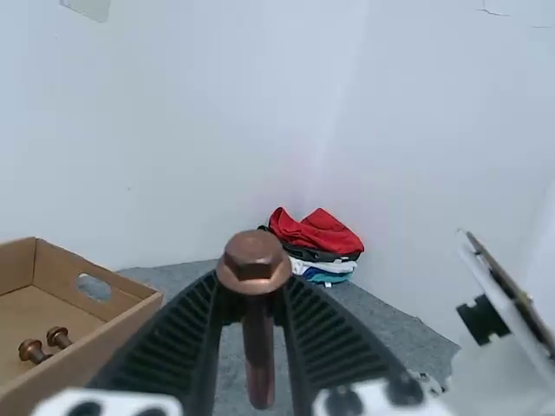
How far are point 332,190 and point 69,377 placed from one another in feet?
2.034

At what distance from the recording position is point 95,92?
497 millimetres

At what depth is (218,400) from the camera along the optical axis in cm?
39.8

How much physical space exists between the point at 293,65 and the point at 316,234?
0.328 metres

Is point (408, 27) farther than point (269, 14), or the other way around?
point (408, 27)

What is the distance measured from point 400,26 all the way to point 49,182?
2.137ft

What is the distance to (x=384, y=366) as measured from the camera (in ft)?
0.276

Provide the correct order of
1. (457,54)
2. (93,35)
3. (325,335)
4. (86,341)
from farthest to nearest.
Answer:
(457,54)
(93,35)
(86,341)
(325,335)

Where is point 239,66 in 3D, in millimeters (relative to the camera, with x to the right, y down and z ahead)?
(-60, -232, 642)

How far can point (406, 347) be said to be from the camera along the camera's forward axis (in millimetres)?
611

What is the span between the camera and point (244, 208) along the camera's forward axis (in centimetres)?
75.5

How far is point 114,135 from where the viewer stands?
0.532 m

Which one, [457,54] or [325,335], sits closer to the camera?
[325,335]

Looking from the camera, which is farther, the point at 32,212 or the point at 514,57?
the point at 514,57

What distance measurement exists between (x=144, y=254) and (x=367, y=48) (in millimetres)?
580

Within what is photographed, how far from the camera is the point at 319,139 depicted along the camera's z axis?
33.12 inches

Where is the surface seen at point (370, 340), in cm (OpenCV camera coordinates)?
(2.2, 3.1, 9.1)

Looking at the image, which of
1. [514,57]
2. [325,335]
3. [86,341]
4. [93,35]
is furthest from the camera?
[514,57]

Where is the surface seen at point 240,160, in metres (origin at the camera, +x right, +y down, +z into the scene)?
(-0.065, -0.086, 0.708)

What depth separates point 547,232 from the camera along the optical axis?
1.932ft

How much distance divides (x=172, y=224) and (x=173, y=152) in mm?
123

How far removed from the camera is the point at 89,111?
1.637ft

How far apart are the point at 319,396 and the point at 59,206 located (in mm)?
524
